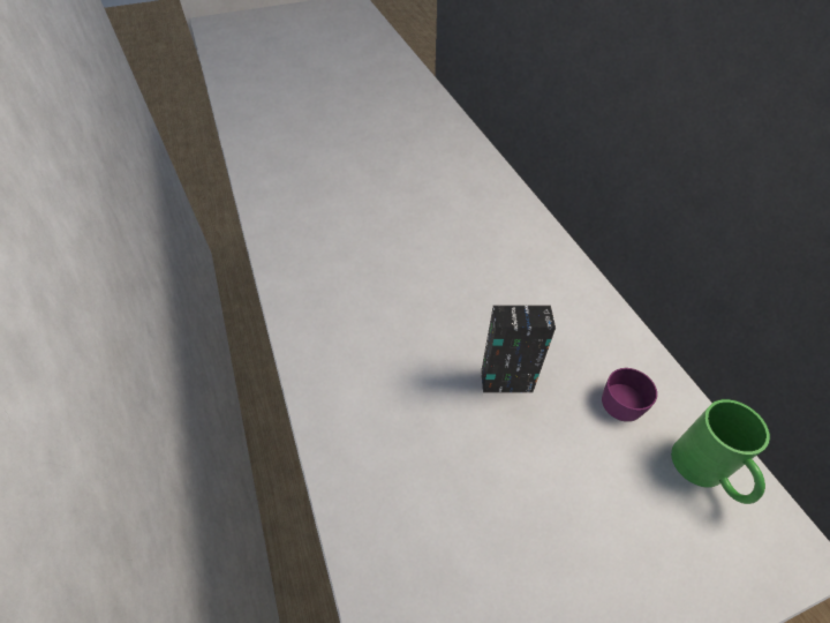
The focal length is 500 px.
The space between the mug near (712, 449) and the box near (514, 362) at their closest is 184 mm.
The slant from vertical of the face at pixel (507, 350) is 0°.
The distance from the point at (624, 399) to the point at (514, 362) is 172 mm.
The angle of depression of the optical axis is 51°.
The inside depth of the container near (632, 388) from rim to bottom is 34 mm.
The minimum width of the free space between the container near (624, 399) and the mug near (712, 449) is 46 mm.
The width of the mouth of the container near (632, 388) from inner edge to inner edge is 59 mm.
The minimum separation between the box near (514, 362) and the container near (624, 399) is 89 mm.
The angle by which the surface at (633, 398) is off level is 1°.
